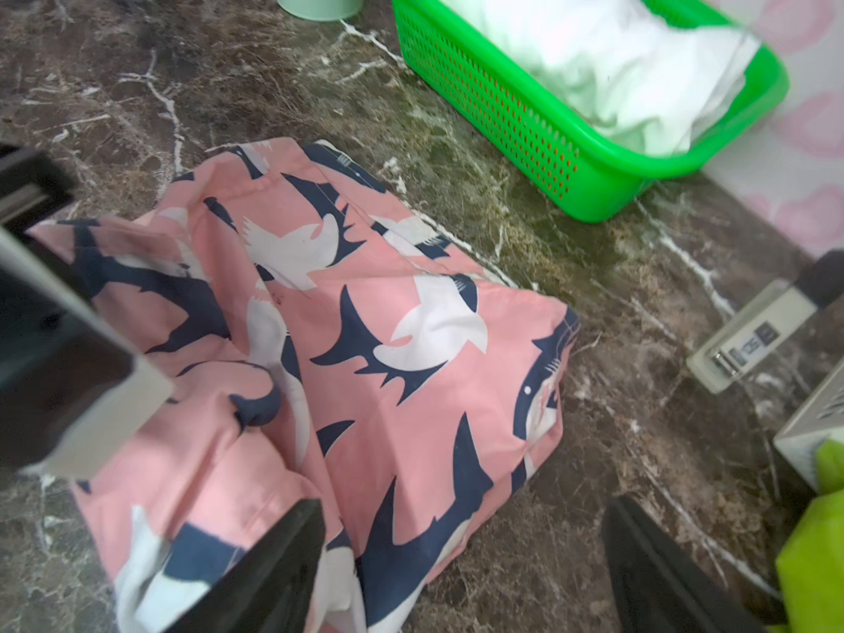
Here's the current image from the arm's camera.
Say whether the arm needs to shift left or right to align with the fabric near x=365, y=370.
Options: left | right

left

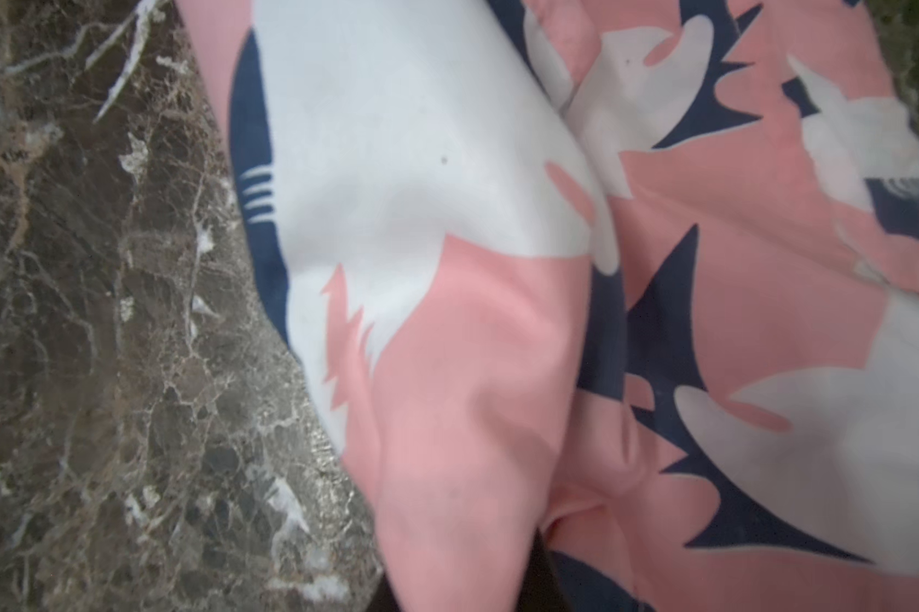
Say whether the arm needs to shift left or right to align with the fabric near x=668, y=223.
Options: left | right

right

